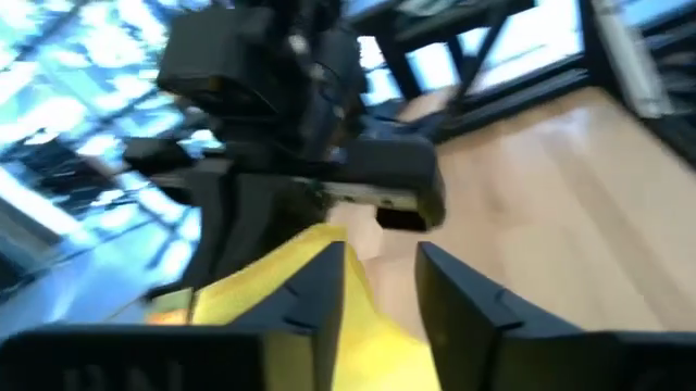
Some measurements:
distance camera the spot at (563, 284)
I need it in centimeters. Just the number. 32.5
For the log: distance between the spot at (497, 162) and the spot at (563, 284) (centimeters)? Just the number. 20.2
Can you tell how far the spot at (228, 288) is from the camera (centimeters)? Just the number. 15.5
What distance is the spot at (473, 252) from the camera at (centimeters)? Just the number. 39.7
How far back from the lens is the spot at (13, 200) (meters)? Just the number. 3.753
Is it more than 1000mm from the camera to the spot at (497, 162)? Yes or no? no
